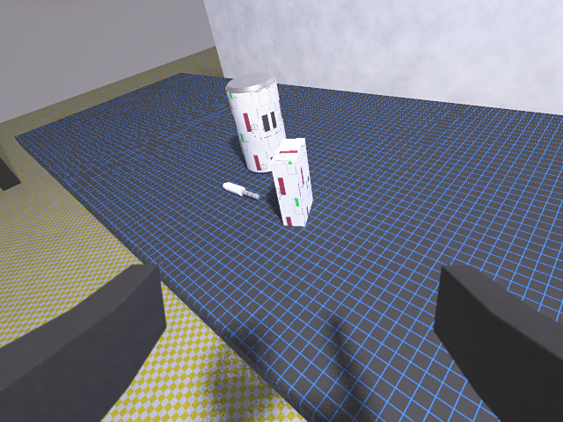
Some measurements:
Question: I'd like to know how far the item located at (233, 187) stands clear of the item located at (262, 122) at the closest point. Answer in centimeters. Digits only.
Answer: 4

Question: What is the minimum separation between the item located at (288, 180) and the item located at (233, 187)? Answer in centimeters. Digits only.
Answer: 4

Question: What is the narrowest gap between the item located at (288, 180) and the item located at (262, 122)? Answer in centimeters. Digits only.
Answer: 7

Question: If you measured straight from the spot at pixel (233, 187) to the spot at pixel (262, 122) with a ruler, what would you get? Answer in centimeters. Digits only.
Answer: 9

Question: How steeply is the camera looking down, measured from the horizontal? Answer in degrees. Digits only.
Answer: 38

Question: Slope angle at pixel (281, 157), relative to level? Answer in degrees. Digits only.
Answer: 2

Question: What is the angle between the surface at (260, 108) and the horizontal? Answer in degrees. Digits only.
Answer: 90

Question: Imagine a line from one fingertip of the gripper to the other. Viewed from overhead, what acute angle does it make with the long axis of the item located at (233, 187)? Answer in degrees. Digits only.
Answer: 37

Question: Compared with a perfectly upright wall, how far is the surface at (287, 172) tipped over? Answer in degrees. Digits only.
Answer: 0

